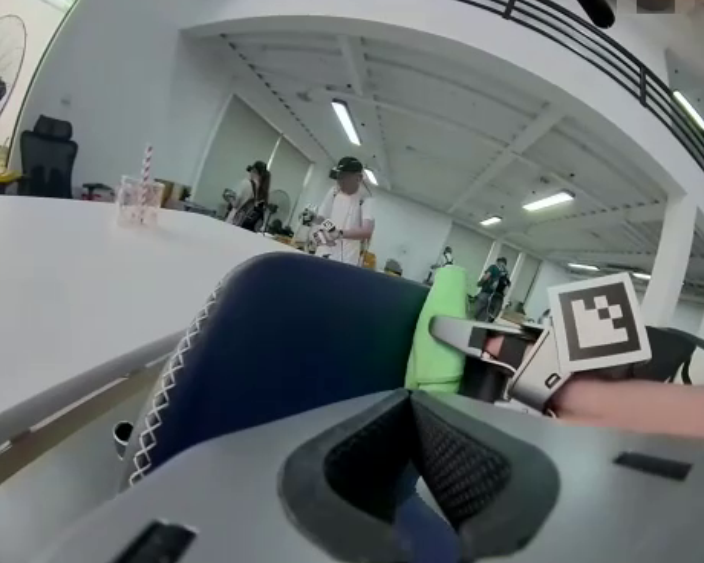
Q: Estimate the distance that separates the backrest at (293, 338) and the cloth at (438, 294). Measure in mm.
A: Looks like 170mm.
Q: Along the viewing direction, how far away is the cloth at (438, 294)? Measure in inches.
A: Its depth is about 10.0in.
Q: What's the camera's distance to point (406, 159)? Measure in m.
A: 4.115m or so.
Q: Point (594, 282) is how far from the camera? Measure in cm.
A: Point (594, 282) sits about 10.7cm away.
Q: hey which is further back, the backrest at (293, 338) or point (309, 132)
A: Point (309, 132) sits farther back.
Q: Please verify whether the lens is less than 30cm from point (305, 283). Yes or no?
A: Yes.
